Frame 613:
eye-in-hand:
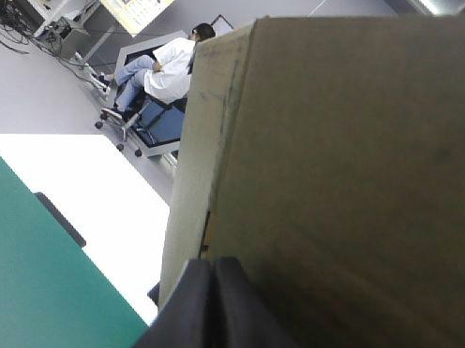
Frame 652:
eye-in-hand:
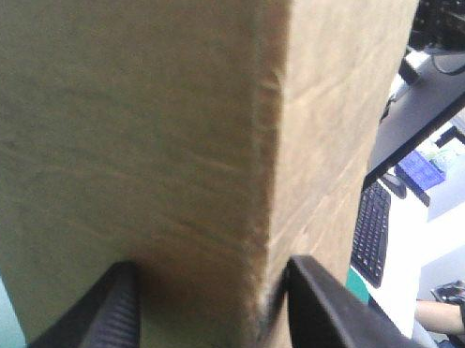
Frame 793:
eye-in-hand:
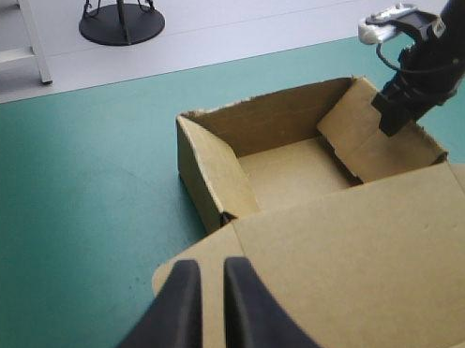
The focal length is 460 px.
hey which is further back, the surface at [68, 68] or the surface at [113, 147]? My answer is the surface at [68, 68].
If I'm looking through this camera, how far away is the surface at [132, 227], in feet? I'd say 1.9 ft.
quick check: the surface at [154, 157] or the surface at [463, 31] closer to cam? The surface at [463, 31] is in front.
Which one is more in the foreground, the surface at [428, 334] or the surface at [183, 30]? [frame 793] It's the surface at [428, 334].
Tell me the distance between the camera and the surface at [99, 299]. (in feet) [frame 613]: It's roughly 2.7 ft from the lens.
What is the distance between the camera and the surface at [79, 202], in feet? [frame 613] Approximately 4.7 ft.
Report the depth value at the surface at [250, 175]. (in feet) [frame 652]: I'd estimate 0.3 ft.
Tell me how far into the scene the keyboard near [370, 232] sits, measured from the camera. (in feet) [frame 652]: It's 3.2 ft away.
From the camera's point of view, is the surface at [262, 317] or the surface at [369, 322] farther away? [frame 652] The surface at [262, 317] is the more distant one.
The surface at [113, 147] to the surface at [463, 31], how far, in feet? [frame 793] Looks like 1.5 ft.
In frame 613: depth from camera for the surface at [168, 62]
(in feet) Looks like 13.0 ft.
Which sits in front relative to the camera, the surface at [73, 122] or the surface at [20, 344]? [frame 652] The surface at [73, 122] sits closer.
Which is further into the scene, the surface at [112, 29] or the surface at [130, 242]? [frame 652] The surface at [130, 242], I'd say.
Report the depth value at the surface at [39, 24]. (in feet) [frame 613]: Roughly 13.9 ft.
